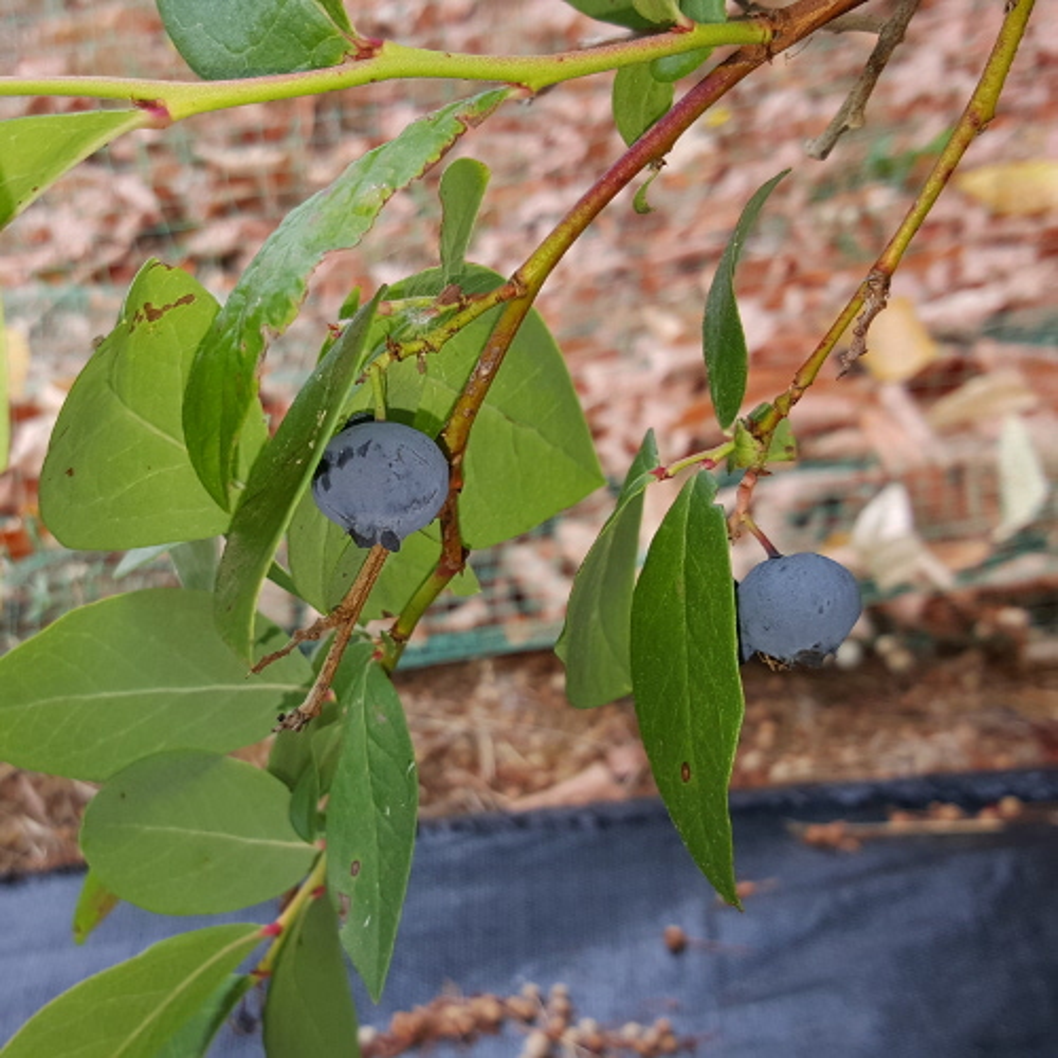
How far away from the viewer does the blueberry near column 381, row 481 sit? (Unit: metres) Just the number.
0.204
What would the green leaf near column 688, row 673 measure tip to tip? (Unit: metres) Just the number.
0.044
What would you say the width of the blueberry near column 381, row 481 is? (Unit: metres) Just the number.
0.014
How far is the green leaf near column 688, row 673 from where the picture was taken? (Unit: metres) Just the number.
0.216
